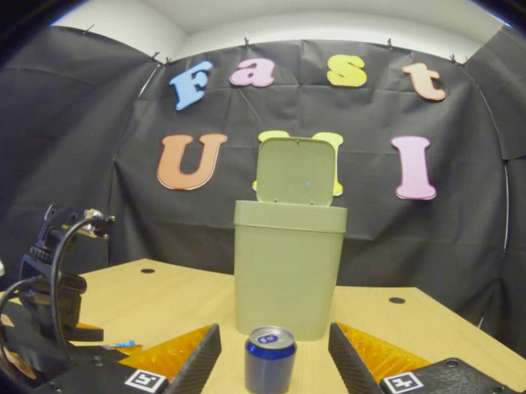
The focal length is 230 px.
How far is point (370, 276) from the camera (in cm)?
79.9
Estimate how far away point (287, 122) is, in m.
0.878
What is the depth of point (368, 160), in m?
0.804
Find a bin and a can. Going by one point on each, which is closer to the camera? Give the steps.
Bin: at (288, 278), depth ≈ 38.3 cm
Can: at (269, 360), depth ≈ 21.2 cm
Comparison: 21.2 < 38.3
Closer to the camera: can
